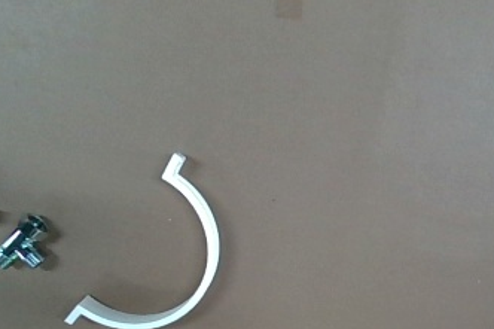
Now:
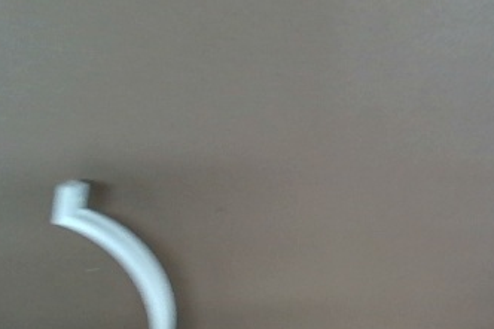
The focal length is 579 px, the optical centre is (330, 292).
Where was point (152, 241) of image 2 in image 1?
[219, 210]
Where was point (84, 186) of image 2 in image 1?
[184, 159]
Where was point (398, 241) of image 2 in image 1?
[391, 254]
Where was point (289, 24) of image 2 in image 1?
[355, 90]
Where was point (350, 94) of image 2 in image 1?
[383, 145]
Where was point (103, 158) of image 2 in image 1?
[204, 144]
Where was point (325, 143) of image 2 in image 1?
[358, 173]
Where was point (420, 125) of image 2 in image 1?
[425, 178]
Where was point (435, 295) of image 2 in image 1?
[407, 300]
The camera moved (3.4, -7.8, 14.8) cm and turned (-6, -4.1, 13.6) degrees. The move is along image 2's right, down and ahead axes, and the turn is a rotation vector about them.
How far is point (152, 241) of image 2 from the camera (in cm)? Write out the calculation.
Match in image 1: (219, 210)
Lens distortion: small
With the camera's turn undone = (219, 210) rotated by (6, 4.1, -13.6) degrees = (236, 173)
Shift in x = 236 − 152 = 84 px
Pixels from centre = 236 − 330 = -94 px
Depth = (focal length × move right − pixels from centre × move ahead) / shift = (579 × 3.4 − (-94) × 14.8) / 84 = (1968.6 − (-1391.2)) / 84 = 3359.8 / 84 = 40.0 cm
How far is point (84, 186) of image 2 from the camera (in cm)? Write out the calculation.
Match in image 1: (184, 159)
Lens distortion: small
With the camera's turn undone = (184, 159) rotated by (6, 4.1, -13.6) degrees = (189, 131)
Shift in x = 189 − 84 = 105 px
Pixels from centre = 189 − 330 = -141 px
Depth = (focal length × move right − pixels from centre × move ahead) / shift = (579 × 3.4 − (-141) × 14.8) / 105 = (1968.6 − (-2086.8)) / 105 = 4055.4 / 105 = 38.6 cm
